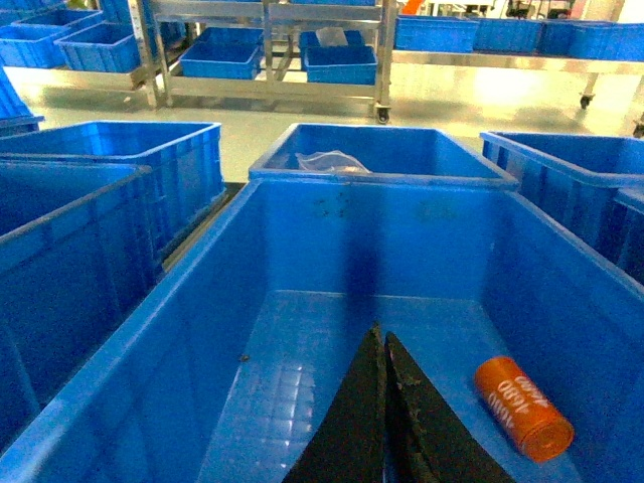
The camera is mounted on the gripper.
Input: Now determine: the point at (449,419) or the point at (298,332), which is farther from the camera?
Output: point at (298,332)
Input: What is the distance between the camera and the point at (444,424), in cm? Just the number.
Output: 7
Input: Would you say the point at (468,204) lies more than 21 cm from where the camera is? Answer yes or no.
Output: Yes
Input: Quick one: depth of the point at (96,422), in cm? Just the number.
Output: 17
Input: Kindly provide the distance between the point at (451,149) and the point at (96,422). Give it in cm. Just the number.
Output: 75
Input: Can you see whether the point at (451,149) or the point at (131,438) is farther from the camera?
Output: point at (451,149)
